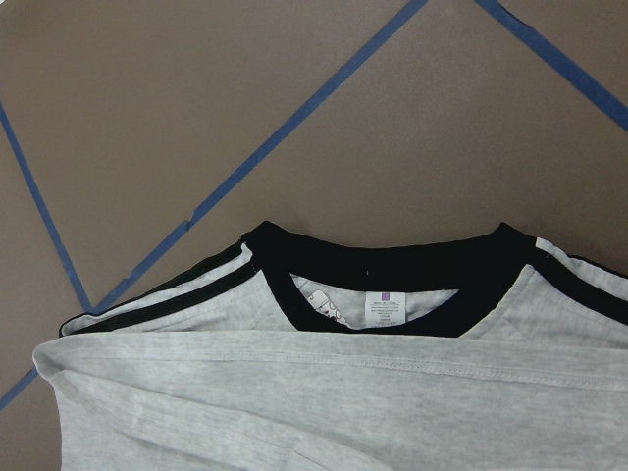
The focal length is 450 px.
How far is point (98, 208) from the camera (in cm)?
41.4
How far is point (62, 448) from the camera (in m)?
0.383
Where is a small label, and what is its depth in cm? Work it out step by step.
Pixel: (385, 308)
Edges: (365, 309), (404, 309)
Size in the image = 404 − 365 = 39 px
Real size ≈ 2.5 cm
Depth = focal length × real size / size in the image = 450 × 2.5 / 39 = 28.8 cm
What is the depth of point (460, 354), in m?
0.264
